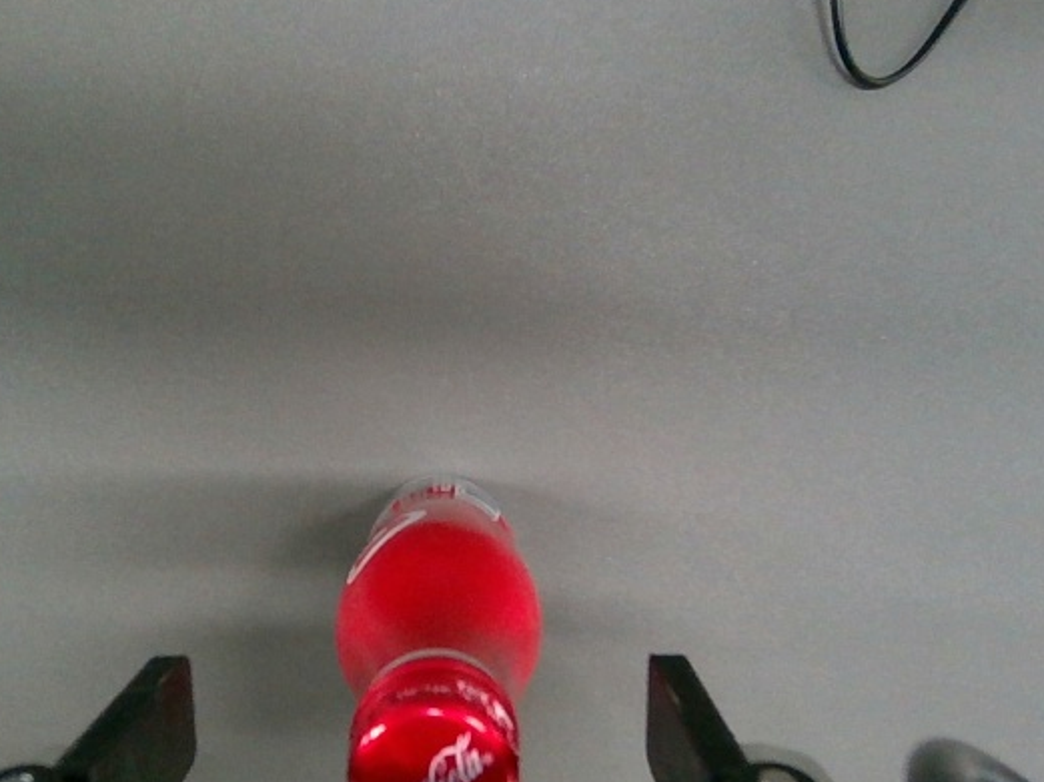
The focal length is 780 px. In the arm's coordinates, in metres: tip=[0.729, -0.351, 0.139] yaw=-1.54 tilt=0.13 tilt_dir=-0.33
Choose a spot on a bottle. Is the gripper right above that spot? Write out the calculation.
Bottle: pixel (431, 694)
Where the gripper would land: (411, 669)
Offset right in the picture ≈ 0.004 m
Offset up in the picture ≈ 0.010 m (as if seen from straight overhead; perspective puts the point's pixel below the landing spot)
Picture right, in the arm's axes = (cos(yaw), sin(yaw)) = (cos(-1.54), sin(-1.54)) = (0.031, -1.000)
Picture up, in the arm's axes = (-sin(yaw), cos(yaw)) = (1.000, 0.031)
Move = offset right × picture right + offset up × picture up = 0.004 × (0.031, -1.000) + 0.010 × (1.000, 0.031) = (0.010, -0.004) m
New position = tip + move = (0.729, -0.351) + (0.010, -0.004) = (0.739, -0.355) m
Length of the move = √(0.010² + (-0.004)²) = 0.011 m
Lined up (within 0.02 m)? 0.011 < 0.02, so yes
